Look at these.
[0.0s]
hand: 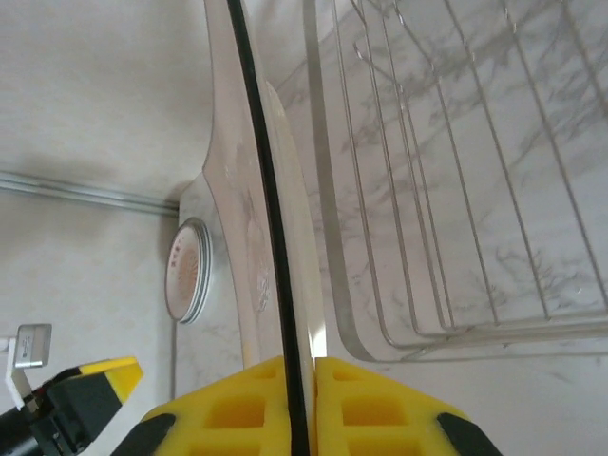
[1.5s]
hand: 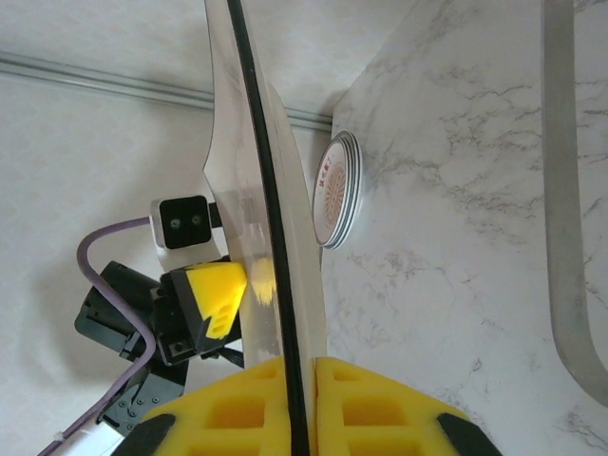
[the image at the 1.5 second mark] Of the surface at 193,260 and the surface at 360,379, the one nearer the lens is the surface at 360,379.
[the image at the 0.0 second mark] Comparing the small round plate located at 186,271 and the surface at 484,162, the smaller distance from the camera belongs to the surface at 484,162.
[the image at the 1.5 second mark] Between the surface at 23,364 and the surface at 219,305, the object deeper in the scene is the surface at 23,364.
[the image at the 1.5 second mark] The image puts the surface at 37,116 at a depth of 717 millimeters.
